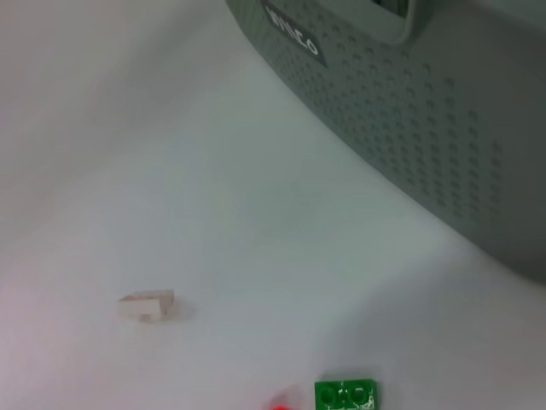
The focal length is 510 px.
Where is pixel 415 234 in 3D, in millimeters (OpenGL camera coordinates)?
(80, -16, -302)

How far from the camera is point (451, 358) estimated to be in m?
0.268

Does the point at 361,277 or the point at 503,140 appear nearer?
the point at 503,140

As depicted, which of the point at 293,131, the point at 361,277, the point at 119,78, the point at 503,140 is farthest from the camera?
the point at 119,78

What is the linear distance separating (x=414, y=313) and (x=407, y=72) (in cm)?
14.4

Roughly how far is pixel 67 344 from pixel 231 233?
0.136 meters

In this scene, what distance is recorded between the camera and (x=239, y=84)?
402mm

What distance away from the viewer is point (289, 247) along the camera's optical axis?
0.327 meters

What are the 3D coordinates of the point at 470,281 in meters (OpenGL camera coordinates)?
(0.104, -0.040, -0.280)

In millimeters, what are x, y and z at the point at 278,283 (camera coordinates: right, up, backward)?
(0, -47, -320)

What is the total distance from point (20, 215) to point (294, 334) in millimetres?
262

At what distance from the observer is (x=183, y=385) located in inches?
12.34

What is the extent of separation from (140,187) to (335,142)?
0.153 meters

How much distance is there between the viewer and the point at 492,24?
0.445ft

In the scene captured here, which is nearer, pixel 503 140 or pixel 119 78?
pixel 503 140

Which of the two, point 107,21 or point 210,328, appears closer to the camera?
point 210,328

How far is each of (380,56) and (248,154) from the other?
0.181 m

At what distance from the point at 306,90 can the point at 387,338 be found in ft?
0.506

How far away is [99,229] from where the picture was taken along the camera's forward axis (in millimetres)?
390

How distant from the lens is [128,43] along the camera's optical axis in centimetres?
47.1

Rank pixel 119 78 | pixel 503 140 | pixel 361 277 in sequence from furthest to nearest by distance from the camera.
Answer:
pixel 119 78 → pixel 361 277 → pixel 503 140

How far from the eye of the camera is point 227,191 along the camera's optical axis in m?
0.363

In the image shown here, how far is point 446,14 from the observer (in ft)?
0.482
